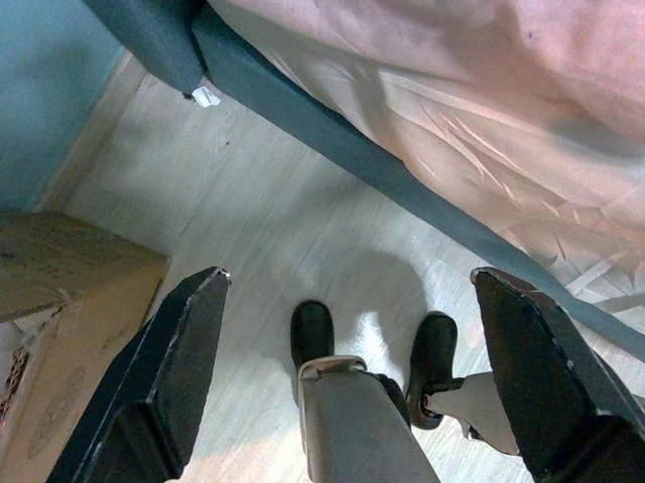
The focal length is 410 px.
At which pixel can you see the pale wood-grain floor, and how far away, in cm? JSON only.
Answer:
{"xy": [253, 222], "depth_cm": 62.9}

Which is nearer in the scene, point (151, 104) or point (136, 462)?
point (136, 462)

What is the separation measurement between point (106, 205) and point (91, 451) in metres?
0.631

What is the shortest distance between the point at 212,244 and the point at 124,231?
0.431 feet

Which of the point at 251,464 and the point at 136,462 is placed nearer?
the point at 136,462

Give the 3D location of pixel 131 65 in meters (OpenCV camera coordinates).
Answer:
(-0.293, -0.262, 0.617)

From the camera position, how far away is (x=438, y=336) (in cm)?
64.2

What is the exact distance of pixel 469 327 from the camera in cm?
66.1

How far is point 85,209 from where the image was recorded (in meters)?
0.611

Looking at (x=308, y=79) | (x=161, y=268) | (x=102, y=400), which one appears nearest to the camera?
(x=102, y=400)

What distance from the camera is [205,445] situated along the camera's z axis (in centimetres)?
62.6

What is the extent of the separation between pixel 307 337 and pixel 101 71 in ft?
1.588

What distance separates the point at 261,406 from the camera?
634 mm

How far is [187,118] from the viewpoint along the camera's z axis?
620 millimetres

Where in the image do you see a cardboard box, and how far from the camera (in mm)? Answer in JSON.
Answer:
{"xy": [60, 313], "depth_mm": 353}

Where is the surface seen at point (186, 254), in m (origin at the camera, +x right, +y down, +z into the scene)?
(-0.212, 0.023, 0.626)

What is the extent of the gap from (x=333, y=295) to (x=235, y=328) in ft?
0.524

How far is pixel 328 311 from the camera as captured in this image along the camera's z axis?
2.124ft

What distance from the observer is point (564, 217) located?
0.296 metres
